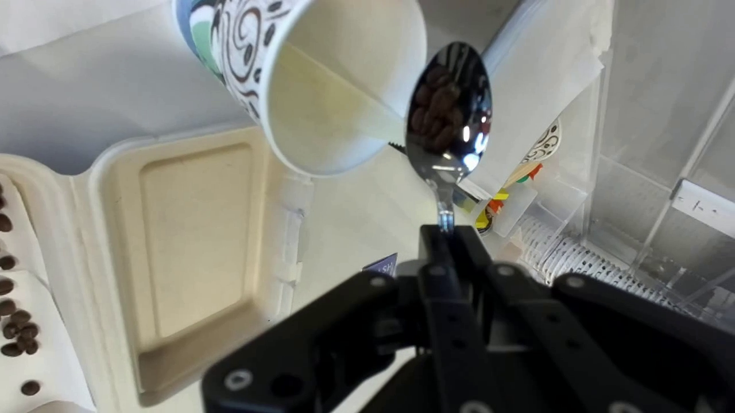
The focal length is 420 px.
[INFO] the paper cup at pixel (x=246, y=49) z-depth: 0.161 m
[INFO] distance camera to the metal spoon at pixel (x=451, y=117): 0.158 m
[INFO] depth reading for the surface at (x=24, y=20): 0.187 m
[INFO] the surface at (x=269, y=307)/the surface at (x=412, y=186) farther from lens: the surface at (x=412, y=186)
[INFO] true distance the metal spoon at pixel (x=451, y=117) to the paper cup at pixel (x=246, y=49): 0.082 m
